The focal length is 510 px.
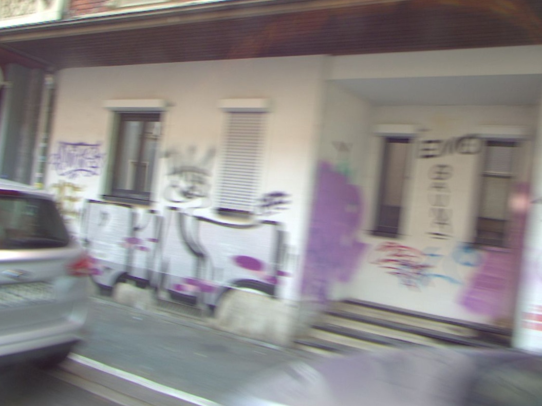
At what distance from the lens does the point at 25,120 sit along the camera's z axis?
29.0ft

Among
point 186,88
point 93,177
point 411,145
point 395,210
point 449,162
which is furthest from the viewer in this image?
point 395,210

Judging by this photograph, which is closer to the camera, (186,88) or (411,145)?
(411,145)

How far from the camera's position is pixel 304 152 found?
20.1 ft

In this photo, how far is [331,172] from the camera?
248 inches

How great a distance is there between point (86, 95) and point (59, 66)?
2.45 ft

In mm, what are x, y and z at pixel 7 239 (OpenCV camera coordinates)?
(-1780, 246, 3559)

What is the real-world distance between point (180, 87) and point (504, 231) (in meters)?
4.73

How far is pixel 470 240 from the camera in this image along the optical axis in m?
6.12

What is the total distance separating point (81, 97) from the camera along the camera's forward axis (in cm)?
839

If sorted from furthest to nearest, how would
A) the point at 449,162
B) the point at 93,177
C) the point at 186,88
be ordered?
the point at 93,177, the point at 186,88, the point at 449,162

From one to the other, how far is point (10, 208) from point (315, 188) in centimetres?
338

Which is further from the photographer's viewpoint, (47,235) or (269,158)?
(269,158)

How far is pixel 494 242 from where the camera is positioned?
6063 mm

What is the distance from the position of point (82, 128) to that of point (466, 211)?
5962mm

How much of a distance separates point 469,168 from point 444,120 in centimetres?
68

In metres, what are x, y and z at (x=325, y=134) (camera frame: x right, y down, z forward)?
(0.67, -0.80, 6.17)

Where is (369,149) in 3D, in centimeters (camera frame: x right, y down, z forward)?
(134, -70, 685)

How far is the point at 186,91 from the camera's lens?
722cm

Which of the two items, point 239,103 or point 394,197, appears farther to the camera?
point 394,197

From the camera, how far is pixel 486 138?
6042mm

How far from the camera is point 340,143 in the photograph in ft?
20.9

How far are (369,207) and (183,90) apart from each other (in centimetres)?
301
